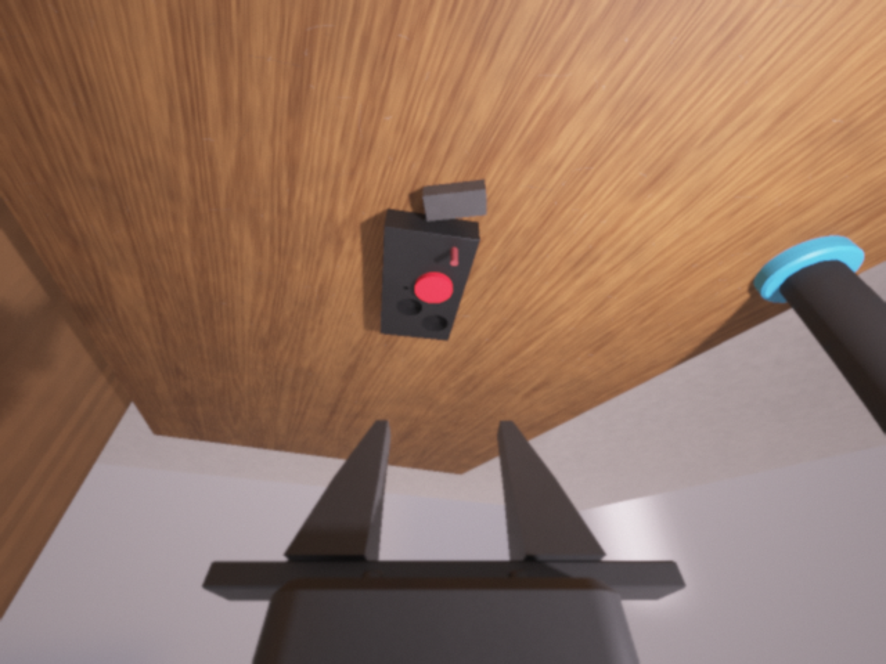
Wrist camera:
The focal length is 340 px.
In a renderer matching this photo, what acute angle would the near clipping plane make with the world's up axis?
37°
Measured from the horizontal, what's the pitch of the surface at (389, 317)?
0°
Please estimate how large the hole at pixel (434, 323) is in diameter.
0.035 m
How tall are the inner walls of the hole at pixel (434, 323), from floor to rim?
0.014 m
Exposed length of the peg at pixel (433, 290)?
0.007 m
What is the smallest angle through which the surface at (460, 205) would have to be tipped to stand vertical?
90°
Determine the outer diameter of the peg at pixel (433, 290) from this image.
0.042 m
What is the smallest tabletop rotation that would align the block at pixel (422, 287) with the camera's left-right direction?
80°
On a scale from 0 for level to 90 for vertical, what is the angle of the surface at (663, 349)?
0°
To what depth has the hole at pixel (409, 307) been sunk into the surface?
0.013 m
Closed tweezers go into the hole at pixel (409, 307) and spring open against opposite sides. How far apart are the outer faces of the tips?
0.033 m
